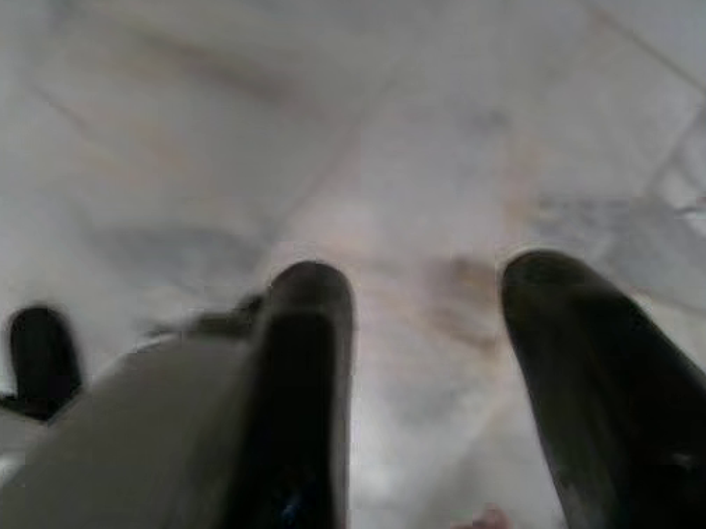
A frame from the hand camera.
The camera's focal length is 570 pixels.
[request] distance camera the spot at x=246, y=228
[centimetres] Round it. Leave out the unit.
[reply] 60
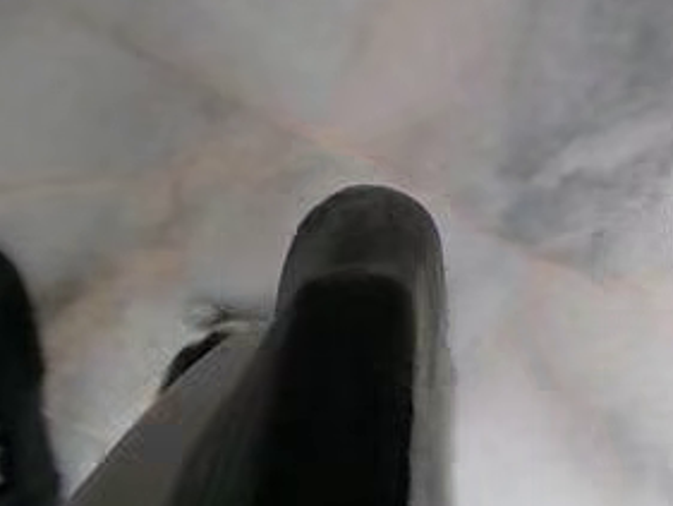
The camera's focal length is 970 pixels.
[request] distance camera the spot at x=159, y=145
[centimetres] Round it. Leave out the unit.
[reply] 63
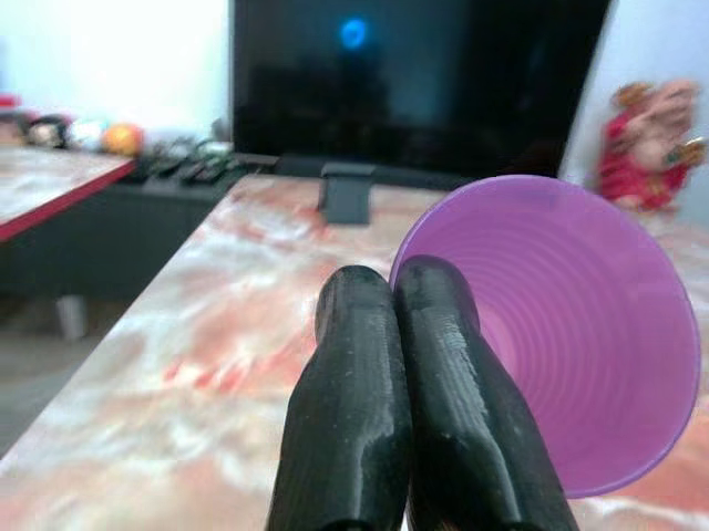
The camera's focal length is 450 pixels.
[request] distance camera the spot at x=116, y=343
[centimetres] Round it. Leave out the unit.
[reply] 33
